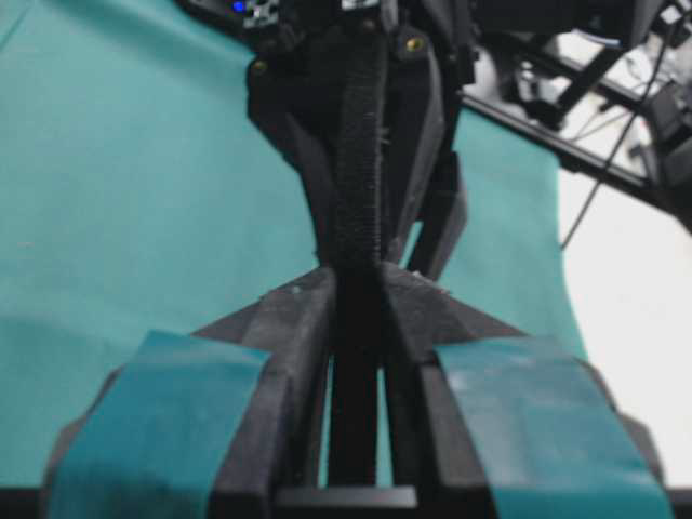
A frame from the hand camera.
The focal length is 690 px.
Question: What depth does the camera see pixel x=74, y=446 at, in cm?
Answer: That's 6 cm.

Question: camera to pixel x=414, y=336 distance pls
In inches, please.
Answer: Approximately 4 in.

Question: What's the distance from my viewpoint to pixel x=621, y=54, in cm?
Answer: Maybe 68 cm.

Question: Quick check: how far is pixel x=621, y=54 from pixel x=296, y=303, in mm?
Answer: ~670 mm

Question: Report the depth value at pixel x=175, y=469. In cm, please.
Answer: Looks like 6 cm.

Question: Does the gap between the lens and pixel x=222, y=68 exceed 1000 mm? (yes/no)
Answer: No

